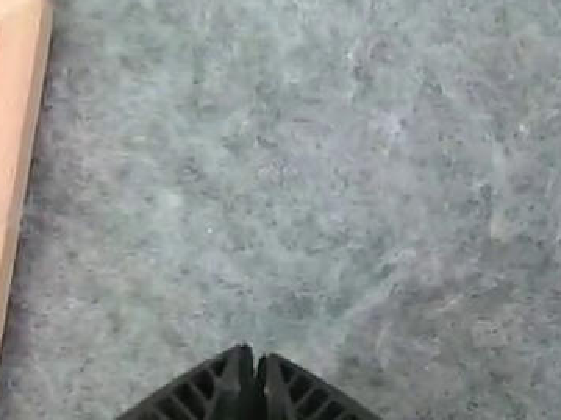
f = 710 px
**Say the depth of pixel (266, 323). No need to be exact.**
Roughly 17 cm.

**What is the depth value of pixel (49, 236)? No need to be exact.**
Roughly 17 cm.

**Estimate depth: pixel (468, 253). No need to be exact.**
Roughly 18 cm.

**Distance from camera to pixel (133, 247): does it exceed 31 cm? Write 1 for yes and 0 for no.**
0

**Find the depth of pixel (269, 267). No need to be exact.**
Roughly 17 cm.

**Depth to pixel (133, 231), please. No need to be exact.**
Roughly 17 cm.

